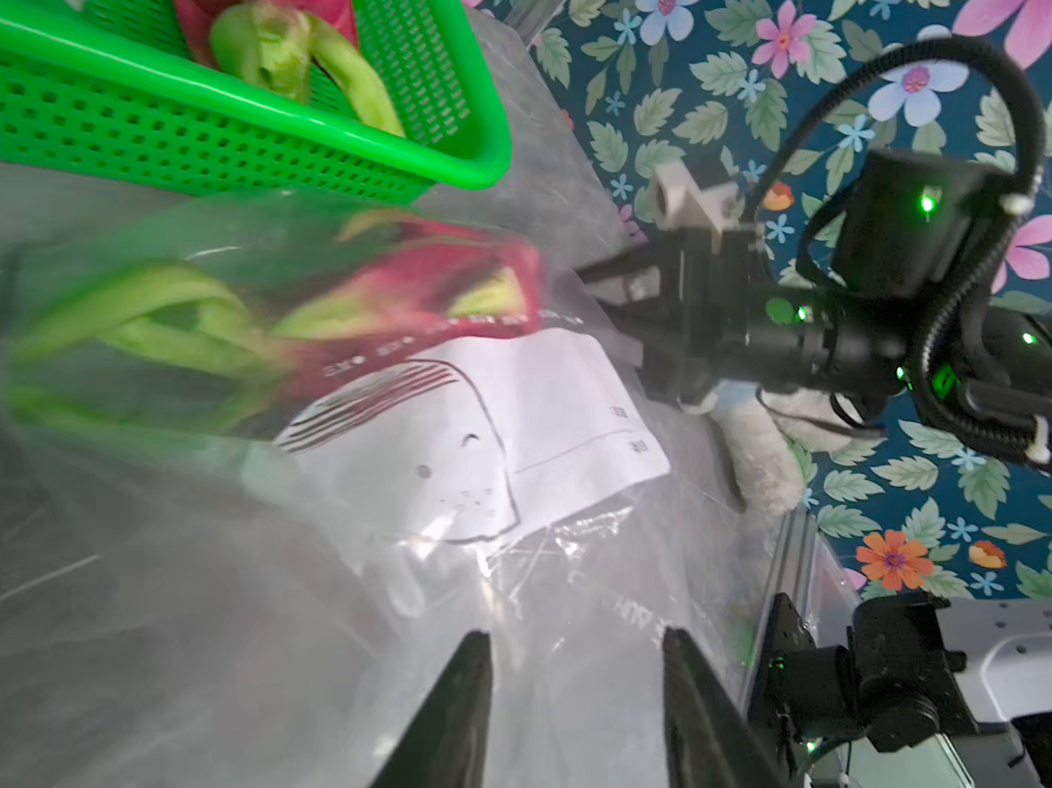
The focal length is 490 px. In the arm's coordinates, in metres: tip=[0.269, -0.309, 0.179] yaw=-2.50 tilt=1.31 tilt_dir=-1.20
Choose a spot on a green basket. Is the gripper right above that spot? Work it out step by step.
Green basket: at (106, 110)
Where the gripper would land: (275, 745)
Offset right in the image ≈ -0.150 m
Offset up in the image ≈ 0.168 m
Image right, in the arm's axes = (cos(yaw), sin(yaw)) = (cos(-2.50), sin(-2.50)) = (-0.801, -0.598)
Image up, in the arm's axes = (-sin(yaw), cos(yaw)) = (0.598, -0.801)
Move = offset right × image right + offset up × image up = -0.150 × (-0.801, -0.598) + 0.168 × (0.598, -0.801) = (0.221, -0.045) m
New position = tip + move = (0.269, -0.309) + (0.221, -0.045) = (0.490, -0.354) m
Distance to move = √(0.221² + (-0.045)²) = 0.226 m
Lined up (within 0.02 m)? 0.226 ≥ 0.02, so no
